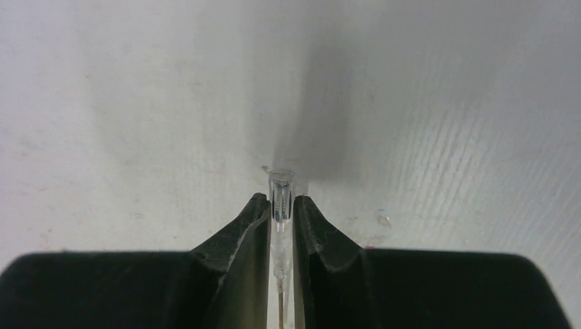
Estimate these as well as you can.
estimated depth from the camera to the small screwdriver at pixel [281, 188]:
140mm
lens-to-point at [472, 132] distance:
131mm
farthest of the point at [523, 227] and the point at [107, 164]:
the point at [107, 164]
